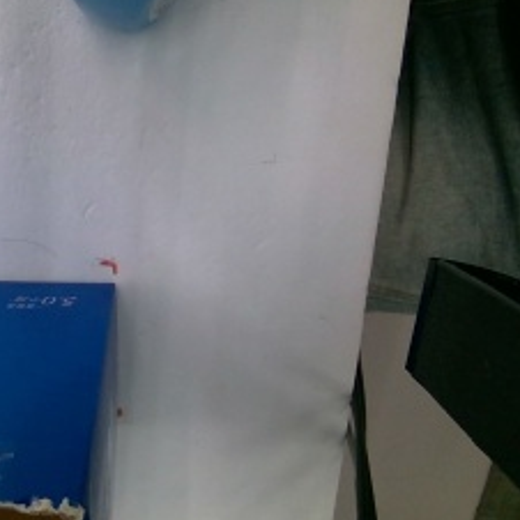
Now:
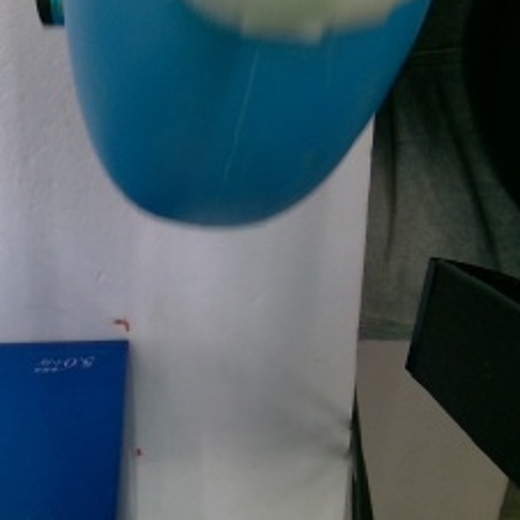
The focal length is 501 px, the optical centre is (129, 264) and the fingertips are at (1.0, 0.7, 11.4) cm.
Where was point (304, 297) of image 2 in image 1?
[312, 249]
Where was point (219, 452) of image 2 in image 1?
[206, 419]
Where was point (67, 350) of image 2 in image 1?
[47, 290]
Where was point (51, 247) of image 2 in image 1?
[34, 172]
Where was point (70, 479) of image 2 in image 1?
[39, 413]
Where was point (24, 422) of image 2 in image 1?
out of view
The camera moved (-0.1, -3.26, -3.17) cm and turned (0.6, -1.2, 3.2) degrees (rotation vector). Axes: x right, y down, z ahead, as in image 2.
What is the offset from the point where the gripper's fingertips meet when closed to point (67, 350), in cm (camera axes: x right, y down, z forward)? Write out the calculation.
In image 1: (47, 290)
Lens distortion: small
Without the rotation = (47, 290) rotated by (-0.6, 1.2, -3.2) degrees = (59, 299)
Disparity in y = 299 − 350 = -51 px
Pixels from centre = 299 − 264 = 35 px
Depth = (focal length × move down − pixels from centre × move ahead) / disparity = (501 × (-3.26) − 35 × (-3.17)) / (-51) = (-1633.26 − (-110.95)) / (-51) = -1522.31 / (-51) = 29.8 cm
Right of the camera = (x − centre x) × depth / focal length = (67 − 129) × 29.8 / 501 = -3.7 cm
Down from the camera = (y − centre y) × depth / focal length = (350 − 264) × 29.8 / 501 = 5.1 cm
Offset = (right, down, depth) − fingertips = (-3.7, 5.1, 29.8) − (1.0, 0.7, 11.4) = (-4.7, 4.4, 18.4) cm
Would closing now pinch that exact spot? no
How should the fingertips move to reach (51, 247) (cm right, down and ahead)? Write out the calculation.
In image 1: (34, 172)
Lens distortion: small
Without the rotation = (34, 172) rotated by (-0.6, 1.2, -3.2) degrees = (40, 183)
Disparity in y = 183 − 247 = -64 px
Pixels from centre = 183 − 264 = -81 px
Depth = (focal length × move down − pixels from centre × move ahead) / disparity = (501 × (-3.26) − (-81) × (-3.17)) / (-64) = (-1633.26 − 256.77) / (-64) = -1890.03 / (-64) = 29.5 cm
Right of the camera = (x − centre x) × depth / focal length = (51 − 129) × 29.5 / 501 = -4.6 cm
Down from the camera = (y − centre y) × depth / focal length = (247 − 264) × 29.5 / 501 = -1.0 cm
Offset = (right, down, depth) − fingertips = (-4.6, -1.0, 29.5) − (1.0, 0.7, 11.4) = (-5.6, -1.7, 18.1) cm
Would closing now pinch that exact spot? no
